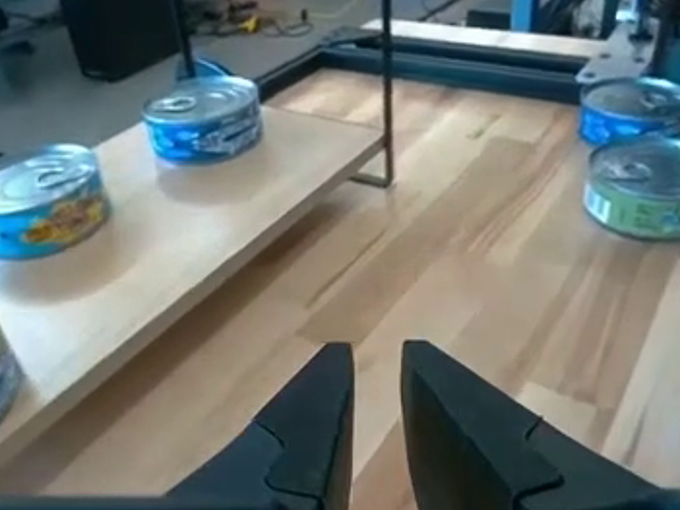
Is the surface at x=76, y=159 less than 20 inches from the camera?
Yep.
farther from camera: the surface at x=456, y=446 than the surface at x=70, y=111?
Nope.
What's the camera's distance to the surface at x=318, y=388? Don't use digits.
Three inches.
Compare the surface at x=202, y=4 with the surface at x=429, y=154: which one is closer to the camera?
The surface at x=429, y=154.
